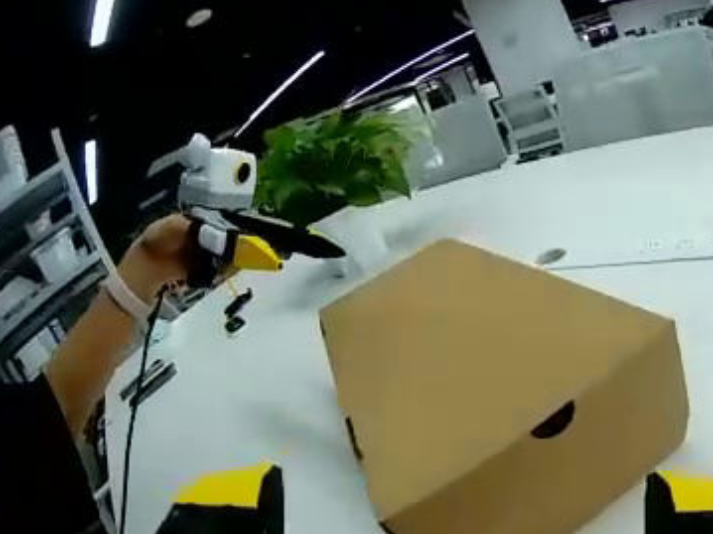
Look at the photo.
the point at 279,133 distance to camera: 76.2 cm
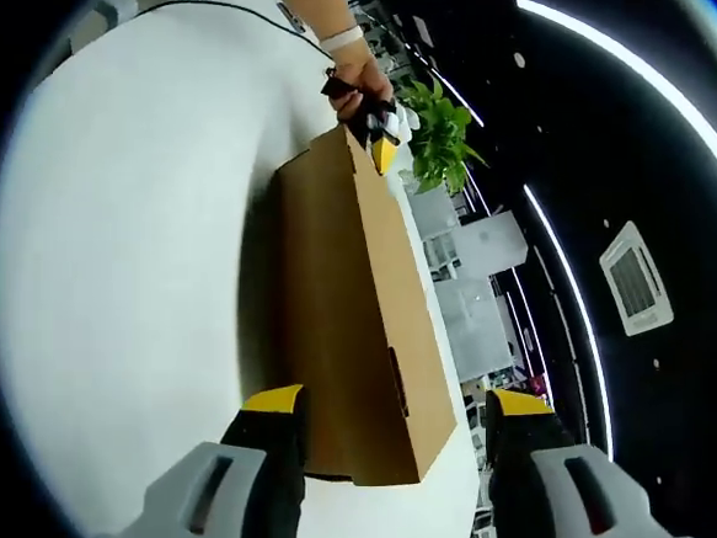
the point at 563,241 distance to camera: 302.1 cm
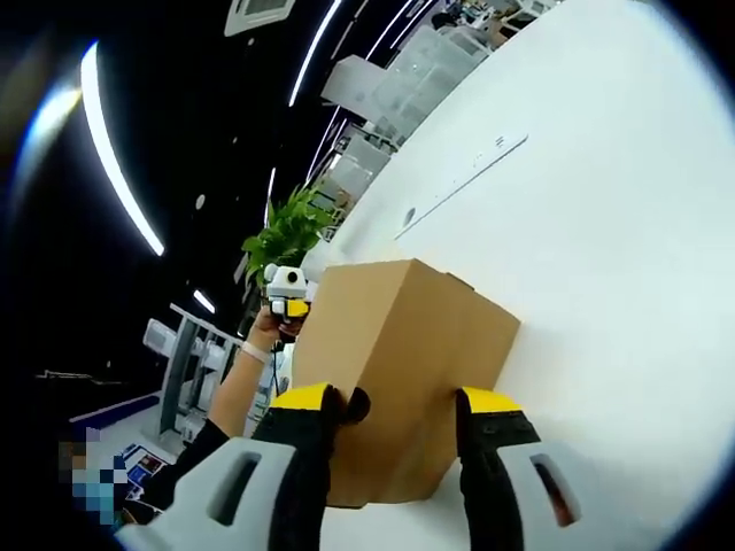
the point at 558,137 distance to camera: 19.2 cm
